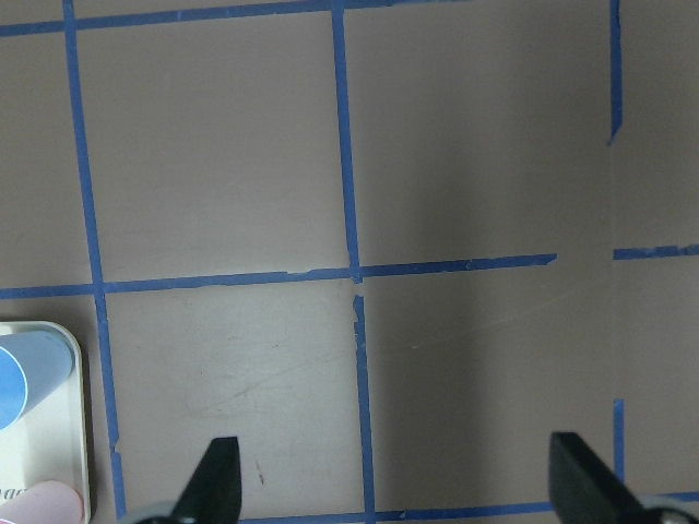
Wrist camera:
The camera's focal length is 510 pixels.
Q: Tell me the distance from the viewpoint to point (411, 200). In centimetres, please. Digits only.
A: 46.2
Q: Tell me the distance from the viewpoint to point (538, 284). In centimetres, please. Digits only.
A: 46.8
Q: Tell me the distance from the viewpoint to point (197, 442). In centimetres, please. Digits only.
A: 48.4
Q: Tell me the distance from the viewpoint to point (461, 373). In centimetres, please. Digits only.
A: 47.6
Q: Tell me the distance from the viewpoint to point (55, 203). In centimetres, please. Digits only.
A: 46.5
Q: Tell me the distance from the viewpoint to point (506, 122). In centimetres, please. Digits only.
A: 45.5
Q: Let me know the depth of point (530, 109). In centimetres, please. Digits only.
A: 45.4
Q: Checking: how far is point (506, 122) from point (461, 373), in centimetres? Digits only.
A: 23.4
